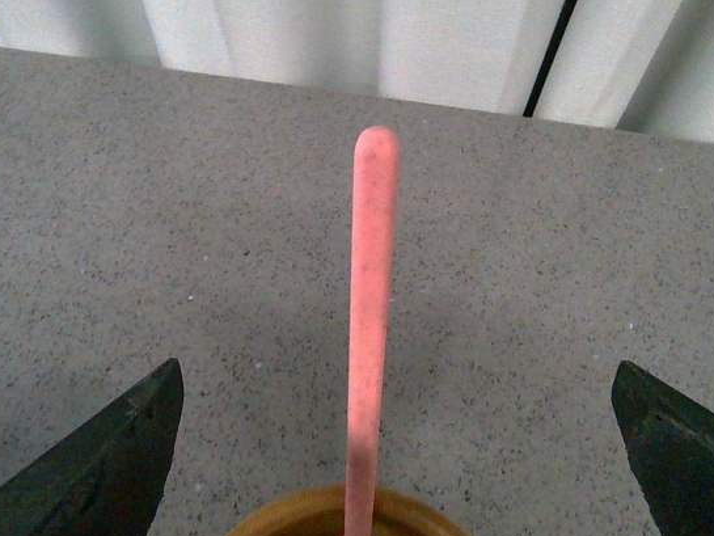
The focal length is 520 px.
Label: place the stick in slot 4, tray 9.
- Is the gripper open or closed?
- Open.
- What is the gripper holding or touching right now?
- Nothing.
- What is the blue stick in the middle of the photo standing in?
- The stick is pink, not blue; it stands in a round, brownish-orange container.
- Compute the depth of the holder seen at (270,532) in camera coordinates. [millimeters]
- 115 millimeters
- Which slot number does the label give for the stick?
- The label gives slot 4 for the stick.
